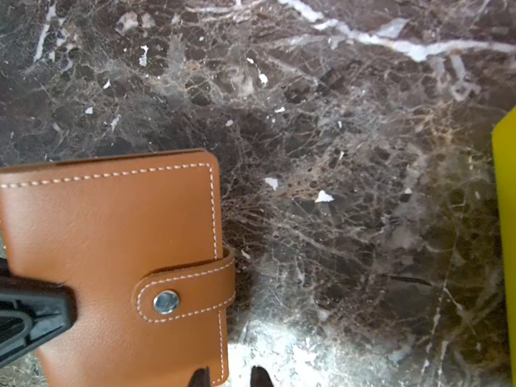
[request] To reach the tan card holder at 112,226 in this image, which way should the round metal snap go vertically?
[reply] up
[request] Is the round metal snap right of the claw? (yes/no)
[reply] No
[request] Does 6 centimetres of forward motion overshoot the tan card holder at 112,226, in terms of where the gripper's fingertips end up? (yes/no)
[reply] Yes
